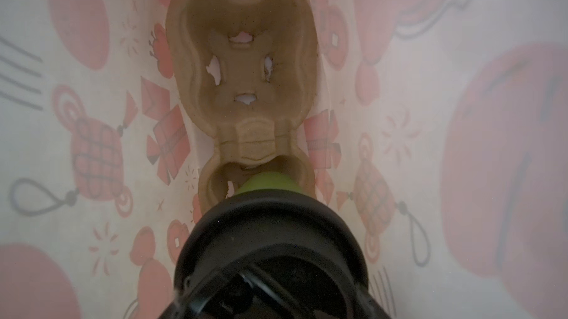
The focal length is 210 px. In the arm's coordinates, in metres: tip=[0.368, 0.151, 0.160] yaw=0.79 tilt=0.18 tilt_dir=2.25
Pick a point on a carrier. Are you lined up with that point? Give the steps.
Carrier: at (243, 72)
Going straight down, the gripper lands at: (270, 289)
Offset right in the picture ≈ -0.016 m
Offset up in the picture ≈ 0.094 m
Picture right, in the arm's axes = (cos(yaw), sin(yaw)) = (cos(0.79), sin(0.79)) = (0.704, 0.710)
Picture up, in the arm's axes = (-sin(yaw), cos(yaw)) = (-0.710, 0.704)
Move = offset right × picture right + offset up × picture up = -0.016 × (0.704, 0.710) + 0.094 × (-0.710, 0.704) = (-0.078, 0.055) m
New position = tip + move = (0.368, 0.151) + (-0.078, 0.055) = (0.290, 0.206) m
Distance to move = √((-0.078)² + 0.055²) = 0.095 m
Lined up (within 0.02 m)? 0.095 ≥ 0.02, so no
